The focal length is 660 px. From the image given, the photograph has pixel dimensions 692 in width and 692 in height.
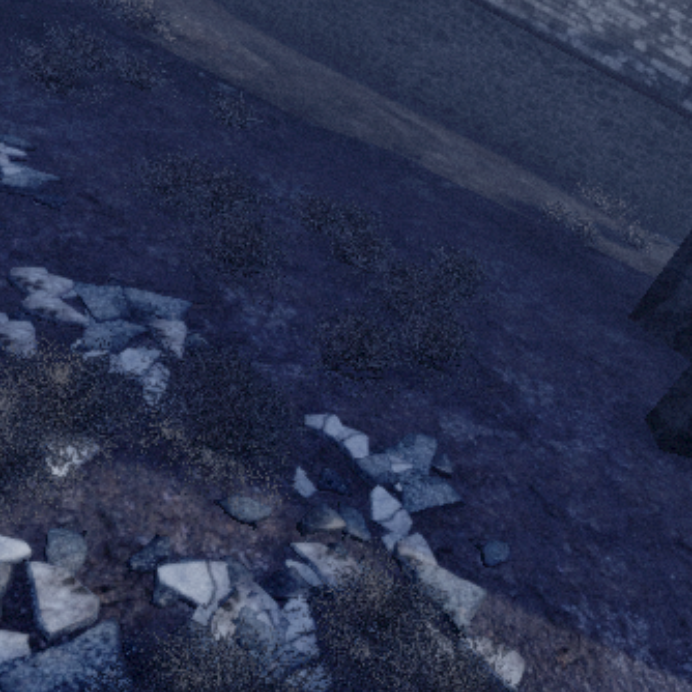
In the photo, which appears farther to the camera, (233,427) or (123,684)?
(233,427)

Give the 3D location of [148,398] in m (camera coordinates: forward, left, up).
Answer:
(5.64, 1.53, -0.43)

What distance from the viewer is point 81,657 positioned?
12.7 ft

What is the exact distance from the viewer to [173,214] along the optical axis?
811 cm

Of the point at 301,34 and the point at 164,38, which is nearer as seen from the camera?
the point at 164,38

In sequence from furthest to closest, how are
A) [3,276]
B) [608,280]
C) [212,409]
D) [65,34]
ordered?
[608,280] → [65,34] → [3,276] → [212,409]

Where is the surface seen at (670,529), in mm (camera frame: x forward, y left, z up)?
(6584, -3483, -1976)

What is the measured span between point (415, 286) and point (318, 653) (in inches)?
203

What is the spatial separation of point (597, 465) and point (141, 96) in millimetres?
8612

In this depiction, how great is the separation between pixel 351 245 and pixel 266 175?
2364 millimetres

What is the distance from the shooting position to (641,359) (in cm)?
980

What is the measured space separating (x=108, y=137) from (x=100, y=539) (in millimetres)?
6314

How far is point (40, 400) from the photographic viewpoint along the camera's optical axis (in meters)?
4.94

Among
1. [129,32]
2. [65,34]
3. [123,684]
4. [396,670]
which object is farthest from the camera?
[129,32]

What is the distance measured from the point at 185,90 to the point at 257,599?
9615 mm

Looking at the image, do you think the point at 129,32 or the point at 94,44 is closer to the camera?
the point at 94,44

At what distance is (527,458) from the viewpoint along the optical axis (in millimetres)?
6758

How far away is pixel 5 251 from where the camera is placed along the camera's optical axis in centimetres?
668

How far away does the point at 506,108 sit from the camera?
55.8 feet

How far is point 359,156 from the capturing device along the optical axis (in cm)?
1242

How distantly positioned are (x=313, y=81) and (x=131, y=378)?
446 inches

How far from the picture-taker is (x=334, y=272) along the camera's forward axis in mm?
8549

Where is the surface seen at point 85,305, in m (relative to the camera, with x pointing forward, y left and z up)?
(6.32, 2.21, 0.34)
